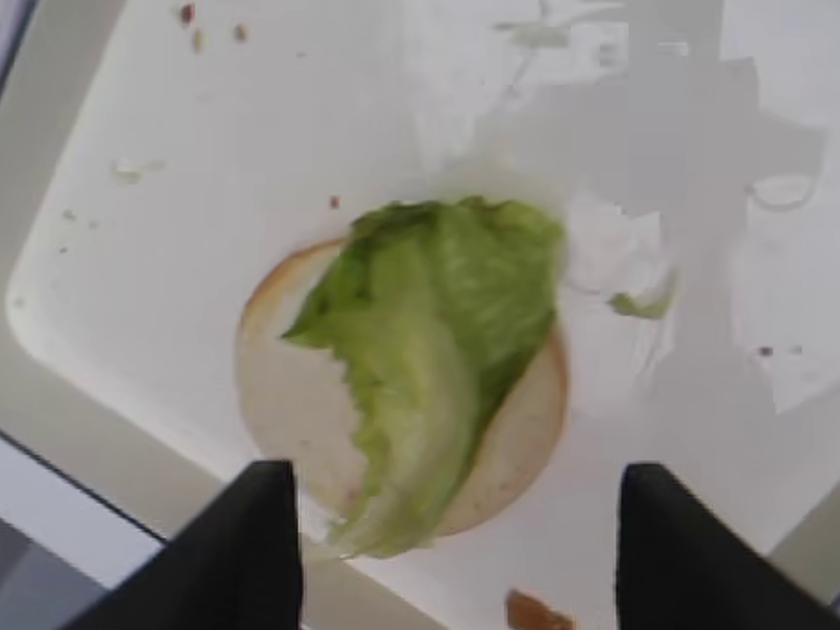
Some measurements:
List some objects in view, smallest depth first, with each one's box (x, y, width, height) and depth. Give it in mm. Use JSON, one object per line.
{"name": "green lettuce leaf", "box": [285, 199, 277, 359], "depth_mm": 211}
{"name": "green lettuce leaf", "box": [609, 271, 70, 50], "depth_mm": 234}
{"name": "round bread slice", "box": [237, 242, 332, 294], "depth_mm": 254}

